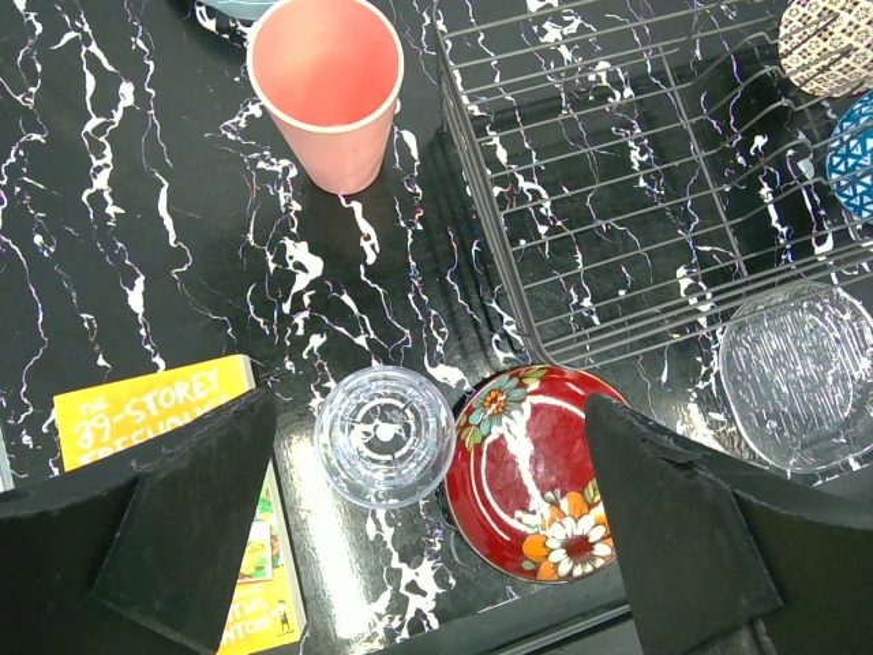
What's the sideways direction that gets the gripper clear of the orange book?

right

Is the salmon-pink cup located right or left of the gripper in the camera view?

left

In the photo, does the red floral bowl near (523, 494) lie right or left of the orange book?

right

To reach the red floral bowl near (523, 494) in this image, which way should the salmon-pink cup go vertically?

down

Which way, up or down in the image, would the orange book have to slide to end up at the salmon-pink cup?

up

